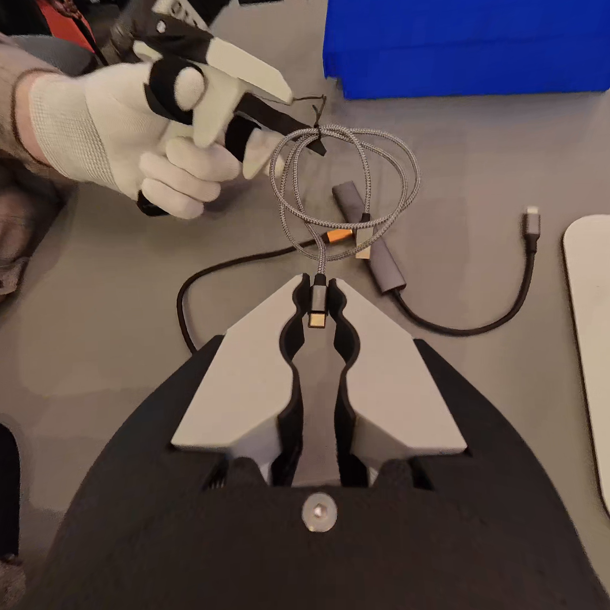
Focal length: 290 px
(1) Estimate the camera's range to the grey hub at (388,266).
[A] 9.2 in [B] 4.3 in [C] 1.0 in [D] 2.0 in
Solution: A
(2) Estimate the camera's range to the blue bin at (481,27).
[A] 21.8 in [B] 10.0 in [C] 47.5 in
Solution: B
(3) Estimate the camera's range to the spot at (61,456).
[A] 29.2 in [B] 4.9 in [C] 8.9 in [D] 16.1 in
Solution: C
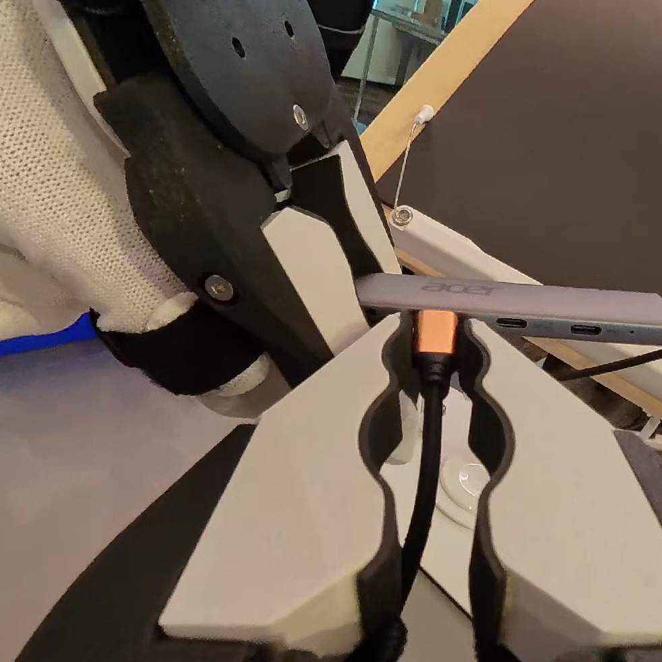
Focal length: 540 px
(4) Estimate the camera's range to the spot at (110,185).
[A] 2.4 in [B] 4.9 in
Solution: B
(5) Estimate the camera's range to the spot at (239,41).
[A] 3.2 in [B] 4.9 in [C] 2.1 in [D] 7.3 in
Solution: B
(6) Estimate the camera's range to the spot at (463,160).
[A] 40.1 in [B] 71.1 in [C] 12.7 in [D] 22.6 in
Solution: C
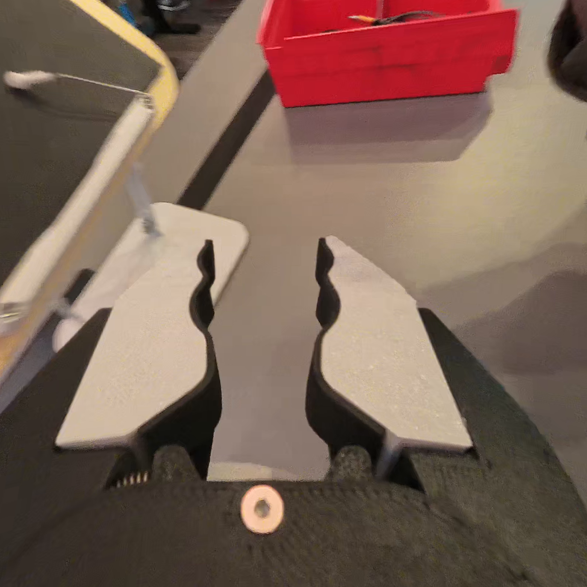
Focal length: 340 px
(7) Estimate the camera's range to the red bin at (382,60).
[A] 26.0 in [B] 16.4 in [C] 41.3 in [D] 65.4 in
Solution: B
(8) Estimate the camera's range to the spot at (236,175).
[A] 2.4 in [B] 9.2 in [C] 17.9 in [D] 4.7 in
Solution: C
(9) Estimate the camera's range to the spot at (261,81).
[A] 3.9 in [B] 12.0 in [C] 21.1 in [D] 6.8 in
Solution: C
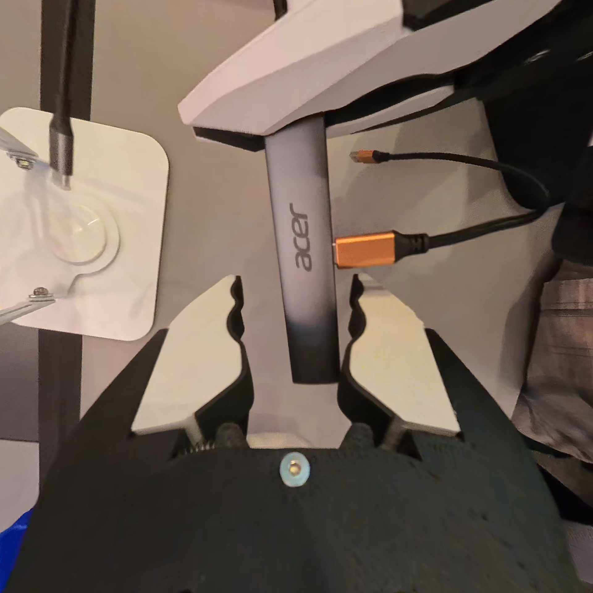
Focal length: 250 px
(10) Estimate the camera's range to the orange plug at (365,250).
[A] 3.5 in [B] 1.8 in [C] 0.4 in [D] 0.9 in
Solution: A
(11) Estimate the camera's range to the spot at (422,57).
[A] 5.1 in [B] 2.6 in [C] 1.3 in
Solution: B
(12) Estimate the camera's range to the hub at (301,256).
[A] 16.7 in [B] 10.0 in [C] 6.0 in [D] 3.6 in
Solution: D
